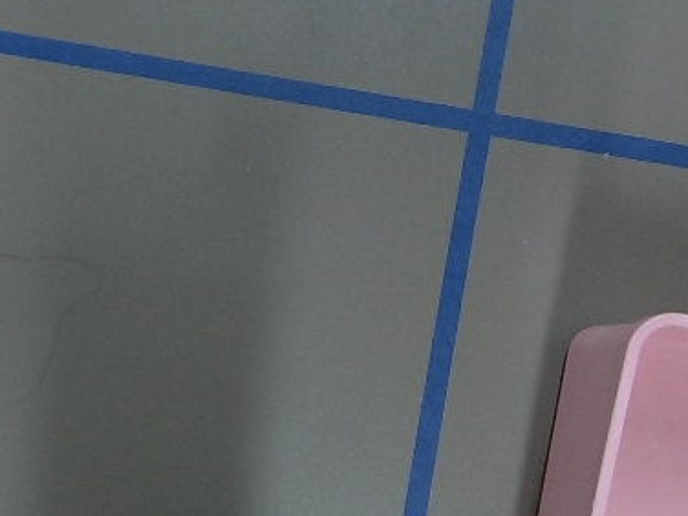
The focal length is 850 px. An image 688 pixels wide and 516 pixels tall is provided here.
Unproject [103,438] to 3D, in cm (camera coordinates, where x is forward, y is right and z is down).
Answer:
(36.8, -10.5, 7.9)

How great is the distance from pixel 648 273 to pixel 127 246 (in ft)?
0.749

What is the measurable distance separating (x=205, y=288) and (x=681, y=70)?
9.03 inches

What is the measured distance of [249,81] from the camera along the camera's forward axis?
371mm

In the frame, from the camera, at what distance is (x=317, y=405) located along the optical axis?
36.9 centimetres

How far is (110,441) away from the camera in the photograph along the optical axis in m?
0.368

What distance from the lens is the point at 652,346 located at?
1.205 feet

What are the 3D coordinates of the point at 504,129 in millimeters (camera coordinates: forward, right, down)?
(371, 70, -56)

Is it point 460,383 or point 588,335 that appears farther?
point 460,383

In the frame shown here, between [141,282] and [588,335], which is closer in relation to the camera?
[588,335]

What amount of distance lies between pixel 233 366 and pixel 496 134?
15.4 centimetres

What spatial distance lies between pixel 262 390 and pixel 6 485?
11.9 centimetres

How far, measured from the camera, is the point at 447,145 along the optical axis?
1.217 feet

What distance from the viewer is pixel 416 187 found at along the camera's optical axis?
37.1 centimetres

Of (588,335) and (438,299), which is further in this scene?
(438,299)

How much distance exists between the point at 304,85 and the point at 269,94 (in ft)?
0.052

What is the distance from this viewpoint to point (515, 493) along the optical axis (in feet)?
1.208

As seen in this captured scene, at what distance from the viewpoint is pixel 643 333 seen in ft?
0.876

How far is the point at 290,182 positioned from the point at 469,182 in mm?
78

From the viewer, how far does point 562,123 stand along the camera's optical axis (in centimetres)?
37.1

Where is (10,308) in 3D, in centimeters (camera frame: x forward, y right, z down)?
(36.9, -14.6, 2.2)
